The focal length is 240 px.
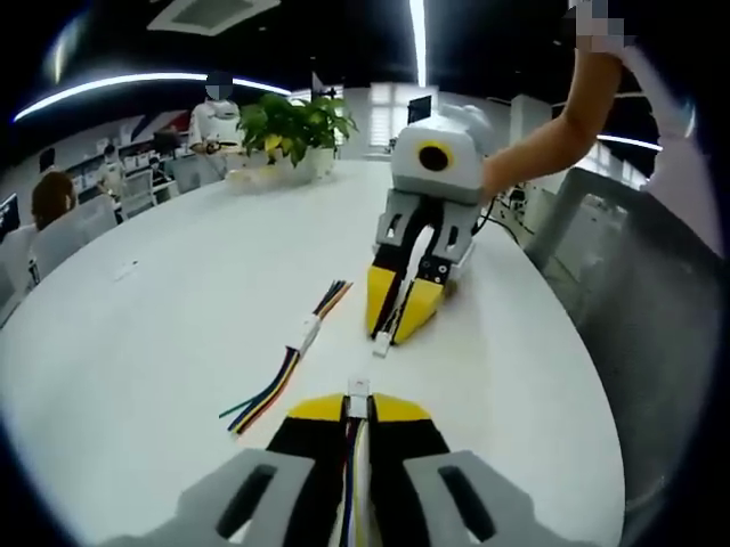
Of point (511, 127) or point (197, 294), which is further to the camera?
point (511, 127)

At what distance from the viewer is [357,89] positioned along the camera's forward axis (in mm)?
4296

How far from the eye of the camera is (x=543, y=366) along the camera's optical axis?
132 mm

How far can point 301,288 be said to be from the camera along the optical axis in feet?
0.70

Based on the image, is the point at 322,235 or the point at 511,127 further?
the point at 511,127

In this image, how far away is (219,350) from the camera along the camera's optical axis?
14.5cm

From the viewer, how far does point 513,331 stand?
0.17 meters

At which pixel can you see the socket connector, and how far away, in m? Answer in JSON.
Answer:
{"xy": [382, 347], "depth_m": 0.154}

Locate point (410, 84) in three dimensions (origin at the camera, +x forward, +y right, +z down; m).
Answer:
(4.050, 1.125, -4.497)

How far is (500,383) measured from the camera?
12.6cm

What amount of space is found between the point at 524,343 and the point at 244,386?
205mm

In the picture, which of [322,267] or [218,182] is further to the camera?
[218,182]

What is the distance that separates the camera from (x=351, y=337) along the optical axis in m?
0.17

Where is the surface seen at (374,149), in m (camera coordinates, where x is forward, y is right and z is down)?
(4.851, 0.305, -2.955)

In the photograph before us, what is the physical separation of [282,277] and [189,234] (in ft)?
0.91

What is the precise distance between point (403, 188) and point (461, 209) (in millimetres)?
52

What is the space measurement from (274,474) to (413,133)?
0.641 feet

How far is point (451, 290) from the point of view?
21.9cm

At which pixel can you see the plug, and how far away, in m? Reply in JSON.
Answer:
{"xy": [358, 389], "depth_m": 0.122}
